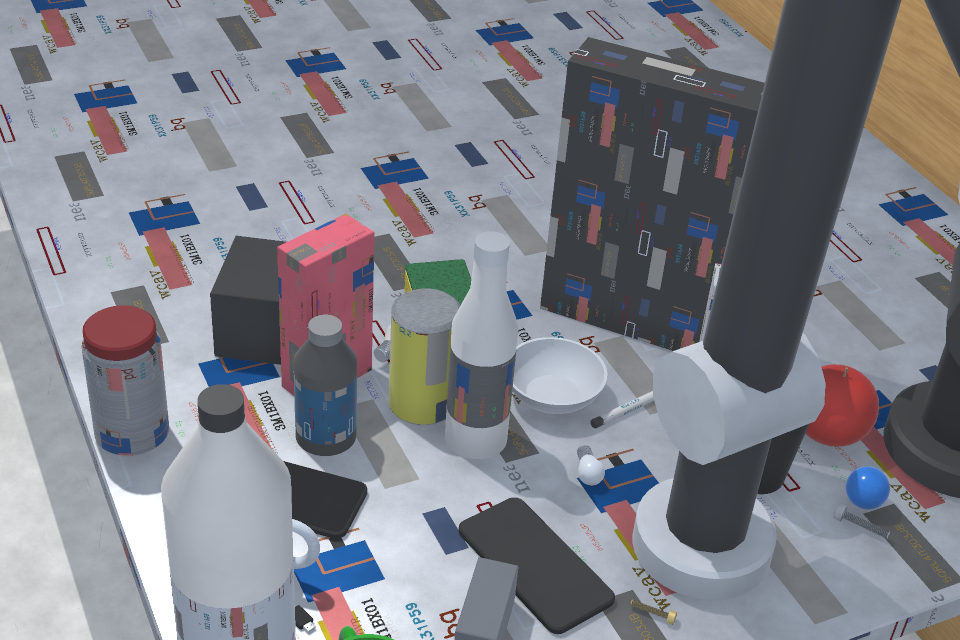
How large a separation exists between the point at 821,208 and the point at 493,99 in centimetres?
92.5

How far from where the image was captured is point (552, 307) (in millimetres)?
1523

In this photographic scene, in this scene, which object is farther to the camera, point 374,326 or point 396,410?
point 374,326

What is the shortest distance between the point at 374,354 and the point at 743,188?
520 mm

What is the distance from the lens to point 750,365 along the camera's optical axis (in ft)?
3.583

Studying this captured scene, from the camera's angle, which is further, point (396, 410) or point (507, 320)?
point (396, 410)

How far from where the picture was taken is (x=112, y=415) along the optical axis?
1.283 m

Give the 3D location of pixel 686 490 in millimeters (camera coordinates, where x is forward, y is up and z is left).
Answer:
(1201, -143, -174)

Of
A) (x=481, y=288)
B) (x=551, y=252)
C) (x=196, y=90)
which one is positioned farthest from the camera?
(x=196, y=90)

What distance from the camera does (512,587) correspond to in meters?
1.169

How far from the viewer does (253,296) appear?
1.387 meters

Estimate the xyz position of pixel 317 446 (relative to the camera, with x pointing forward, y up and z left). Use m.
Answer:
(1.331, -0.118, 0.151)

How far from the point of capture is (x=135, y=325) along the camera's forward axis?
126.4 cm

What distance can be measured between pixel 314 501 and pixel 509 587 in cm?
21.4

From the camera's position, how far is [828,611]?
4.031ft

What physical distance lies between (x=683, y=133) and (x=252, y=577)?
23.97 inches

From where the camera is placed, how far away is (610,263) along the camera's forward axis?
1.459 metres

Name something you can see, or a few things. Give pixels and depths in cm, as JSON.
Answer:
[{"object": "ball", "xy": [867, 488], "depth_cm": 130.2}, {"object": "box", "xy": [644, 190], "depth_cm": 139.2}]
